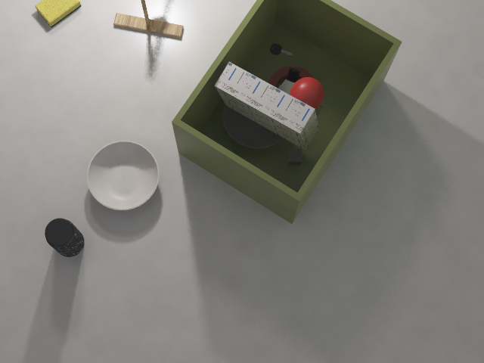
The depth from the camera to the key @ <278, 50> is 1.97 metres.
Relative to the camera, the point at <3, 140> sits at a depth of 1.92 metres.
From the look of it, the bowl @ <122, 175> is 1.89 metres from the camera.
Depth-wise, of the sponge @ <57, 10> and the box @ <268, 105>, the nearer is the box.
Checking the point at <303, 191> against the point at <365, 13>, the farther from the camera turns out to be the point at <365, 13>.
